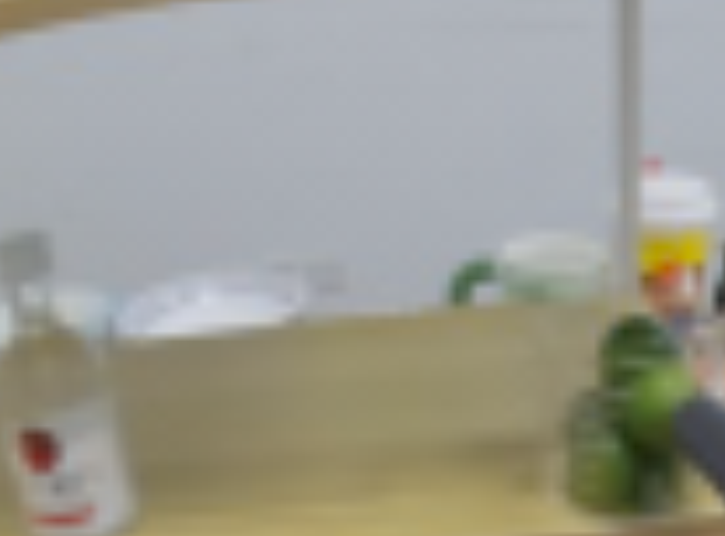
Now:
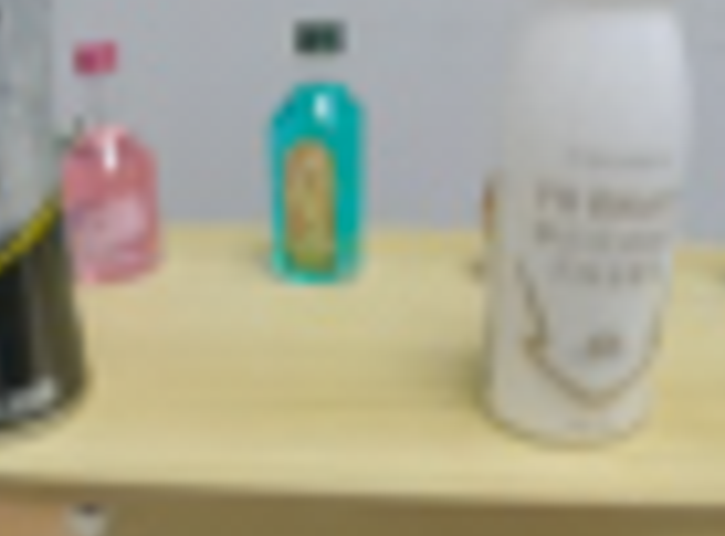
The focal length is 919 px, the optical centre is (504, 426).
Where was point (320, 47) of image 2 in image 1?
out of view
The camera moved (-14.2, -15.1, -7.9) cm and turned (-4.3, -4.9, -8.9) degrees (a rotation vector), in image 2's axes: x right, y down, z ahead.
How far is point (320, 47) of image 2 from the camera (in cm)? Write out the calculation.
Same point in image 1: out of view, so can't triangulate
Estimated depth ≈ 31.5 cm
